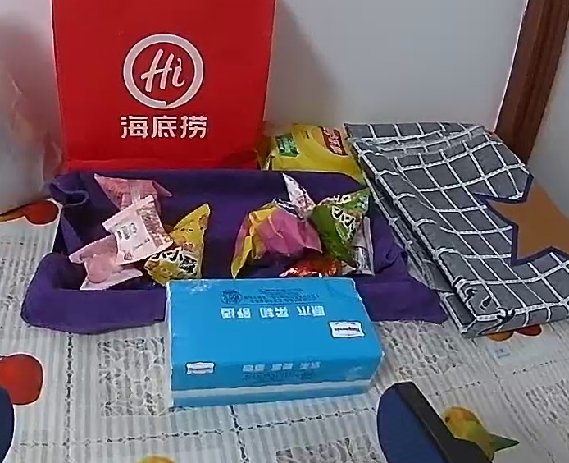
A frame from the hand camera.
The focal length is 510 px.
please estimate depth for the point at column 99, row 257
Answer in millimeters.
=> 415 millimeters
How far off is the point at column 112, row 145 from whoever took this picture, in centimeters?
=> 53.7 centimeters
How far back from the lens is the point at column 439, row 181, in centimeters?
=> 64.8 centimeters
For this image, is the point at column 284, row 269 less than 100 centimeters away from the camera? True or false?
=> true
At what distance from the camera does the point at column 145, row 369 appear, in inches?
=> 14.9 inches
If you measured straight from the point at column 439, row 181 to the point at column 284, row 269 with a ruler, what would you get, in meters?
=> 0.279 meters
